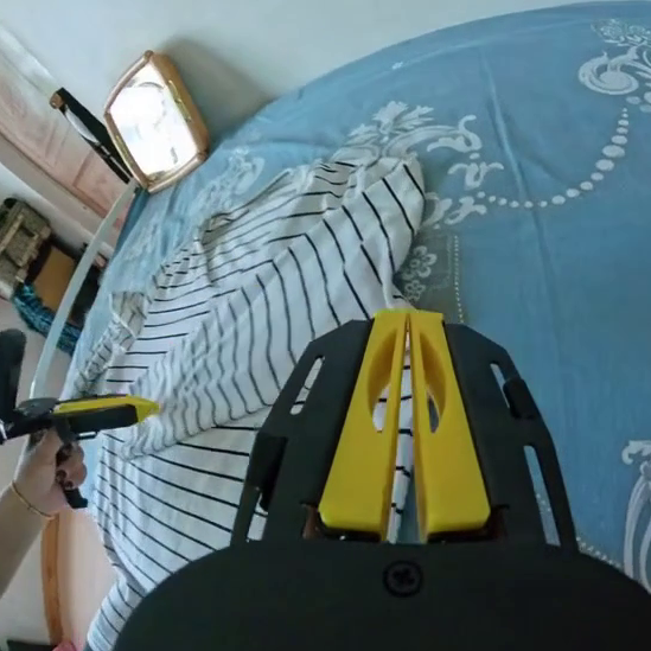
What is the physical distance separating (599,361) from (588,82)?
16.11 inches

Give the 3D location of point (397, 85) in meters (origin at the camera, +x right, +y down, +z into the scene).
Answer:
(0.115, -0.462, 0.529)

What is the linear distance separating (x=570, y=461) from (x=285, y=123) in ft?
2.868

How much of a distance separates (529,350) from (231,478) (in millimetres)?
331

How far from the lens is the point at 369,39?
0.658m

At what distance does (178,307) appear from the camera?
1.995ft

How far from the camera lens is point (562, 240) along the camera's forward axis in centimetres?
23.6

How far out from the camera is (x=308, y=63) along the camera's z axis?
0.775 meters

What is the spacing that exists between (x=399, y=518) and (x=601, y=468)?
0.498 ft

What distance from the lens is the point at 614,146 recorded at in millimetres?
228

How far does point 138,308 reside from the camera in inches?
28.66

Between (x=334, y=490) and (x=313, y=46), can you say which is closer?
(x=334, y=490)

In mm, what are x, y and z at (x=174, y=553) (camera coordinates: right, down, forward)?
(-211, 287, 358)

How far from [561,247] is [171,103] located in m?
1.191

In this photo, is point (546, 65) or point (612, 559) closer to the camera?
point (612, 559)

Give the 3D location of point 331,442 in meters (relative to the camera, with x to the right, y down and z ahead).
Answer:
(0.001, 0.027, 0.074)

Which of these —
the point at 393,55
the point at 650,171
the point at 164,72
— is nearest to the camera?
the point at 650,171

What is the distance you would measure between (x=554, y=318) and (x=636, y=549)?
0.607 ft

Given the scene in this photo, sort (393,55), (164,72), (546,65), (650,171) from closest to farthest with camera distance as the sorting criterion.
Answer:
1. (650,171)
2. (546,65)
3. (393,55)
4. (164,72)

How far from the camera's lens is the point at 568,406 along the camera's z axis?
18.6cm

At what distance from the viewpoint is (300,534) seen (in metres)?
0.059

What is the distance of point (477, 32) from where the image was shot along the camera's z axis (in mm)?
476

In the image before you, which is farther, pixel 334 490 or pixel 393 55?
pixel 393 55
